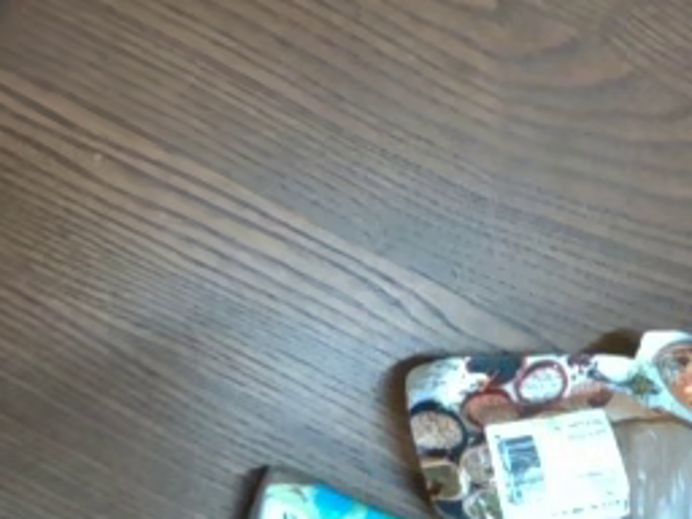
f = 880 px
What depth does the camera see point column 387, row 477 at?
A) 34.5 centimetres
B) 57.7 centimetres
Answer: A
Which of the two, point column 174, row 433 or point column 682, row 50, is further from the camera?
A) point column 174, row 433
B) point column 682, row 50
Answer: B
distance from camera to point column 674, row 82?
A) 38.9 centimetres
B) 18.6 centimetres
Answer: A
From this vantage point, how far off is point column 295, row 331?
A) 23.1 centimetres
B) 34.1 centimetres
C) 50.4 centimetres
Answer: B
How far does point column 460, row 328 lie from the point of view of this shot?
A) 63.1 centimetres
B) 35.7 centimetres
Answer: B
